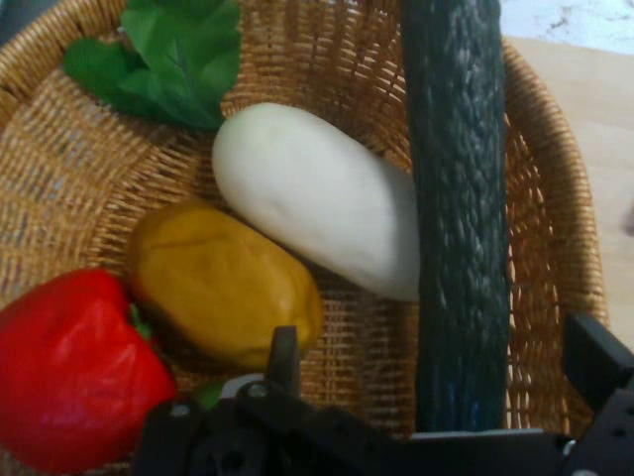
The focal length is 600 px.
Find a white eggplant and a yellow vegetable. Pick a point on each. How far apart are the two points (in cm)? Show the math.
White eggplant: pixel (317, 208), depth ≈ 25.0 cm
Yellow vegetable: pixel (224, 282), depth ≈ 24.1 cm
Difference across the image ≈ 4.8 cm
Depth difference = 25.0 − 24.1 = 0.9 cm
Straight-line distance = √(difference across the image² + depth difference²) = √(4.8² + 0.9²) = 4.9 cm
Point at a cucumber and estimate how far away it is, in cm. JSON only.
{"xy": [459, 197], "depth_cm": 21.0}
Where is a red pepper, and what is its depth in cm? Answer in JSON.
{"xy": [73, 373], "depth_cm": 20.9}
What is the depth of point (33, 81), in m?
0.26
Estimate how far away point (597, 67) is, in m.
0.34
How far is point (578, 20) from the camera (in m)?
0.35
